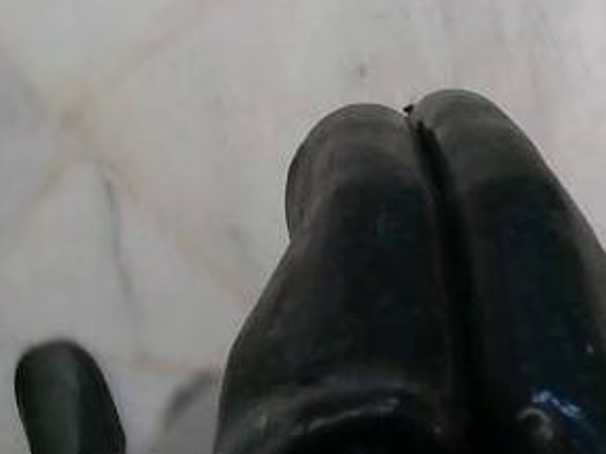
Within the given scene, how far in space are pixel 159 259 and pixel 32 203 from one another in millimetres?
106

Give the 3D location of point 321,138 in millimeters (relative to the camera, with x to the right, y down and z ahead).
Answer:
(2, -10, 94)

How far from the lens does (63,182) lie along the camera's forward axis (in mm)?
670

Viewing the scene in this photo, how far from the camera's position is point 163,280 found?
66.3 centimetres

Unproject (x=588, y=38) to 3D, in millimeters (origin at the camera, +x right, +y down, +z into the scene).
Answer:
(208, -139, 606)

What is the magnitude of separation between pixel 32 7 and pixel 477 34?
333mm

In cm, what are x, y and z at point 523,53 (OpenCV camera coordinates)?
(16.1, -12.8, 61.2)

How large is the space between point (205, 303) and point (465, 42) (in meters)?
0.276

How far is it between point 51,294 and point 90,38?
0.647ft

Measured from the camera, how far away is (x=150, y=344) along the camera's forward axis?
0.669 metres

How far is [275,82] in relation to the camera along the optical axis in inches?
25.11

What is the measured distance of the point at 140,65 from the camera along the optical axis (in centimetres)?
65.4

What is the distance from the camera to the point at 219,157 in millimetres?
649

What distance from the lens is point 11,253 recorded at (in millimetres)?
681

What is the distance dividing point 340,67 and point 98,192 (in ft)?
0.676

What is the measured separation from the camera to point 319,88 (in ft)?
2.077

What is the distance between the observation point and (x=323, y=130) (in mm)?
96

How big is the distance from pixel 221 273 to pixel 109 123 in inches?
5.53
